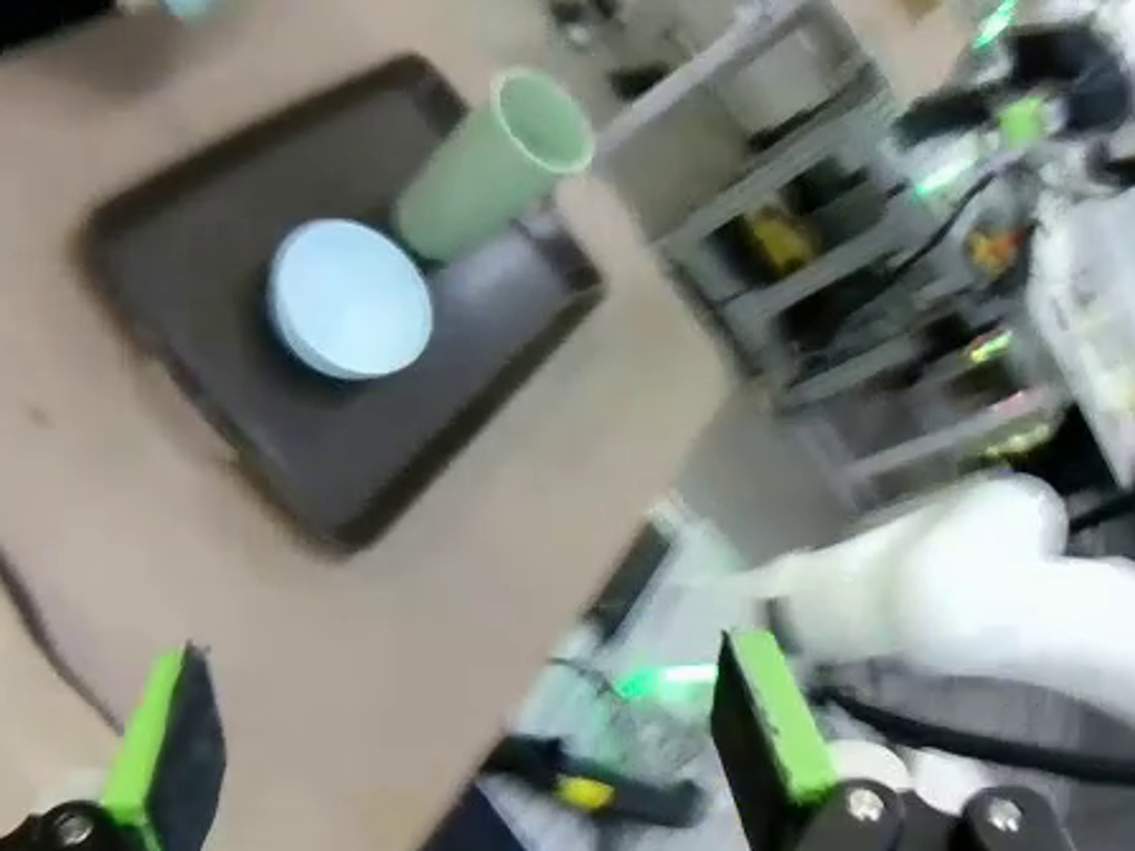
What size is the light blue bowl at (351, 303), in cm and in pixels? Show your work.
Physical span ≈ 11.9 cm
Opposite edges: (286, 239), (410, 363)
Span in pixels = sqrt((410 - 286)^2 + (363 - 239)^2) = 175 px
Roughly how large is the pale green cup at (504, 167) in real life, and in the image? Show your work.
Physical span ≈ 16.8 cm
Opposite edges: (430, 258), (565, 93)
Span in pixels = sqrt((565 - 430)^2 + (258 - 93)^2) = 213 px
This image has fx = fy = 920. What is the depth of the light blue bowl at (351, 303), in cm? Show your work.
Distance = focal length * physical span / span in pixels = 920 * 11.9 / 175 = 62.6 cm
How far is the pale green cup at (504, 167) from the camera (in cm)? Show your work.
Distance = focal length * physical span / span in pixels = 920 * 16.8 / 213 = 72.6 cm
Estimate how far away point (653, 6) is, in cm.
313.3
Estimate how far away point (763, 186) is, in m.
2.311
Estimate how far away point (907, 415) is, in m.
3.023
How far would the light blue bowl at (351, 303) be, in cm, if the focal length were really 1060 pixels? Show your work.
Distance = focal length * physical span / span in pixels = 1060 * 11.9 / 175 = 72.1 cm
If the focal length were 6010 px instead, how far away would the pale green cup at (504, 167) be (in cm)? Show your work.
Distance = focal length * physical span / span in pixels = 6010 * 16.8 / 213 = 474.0 cm
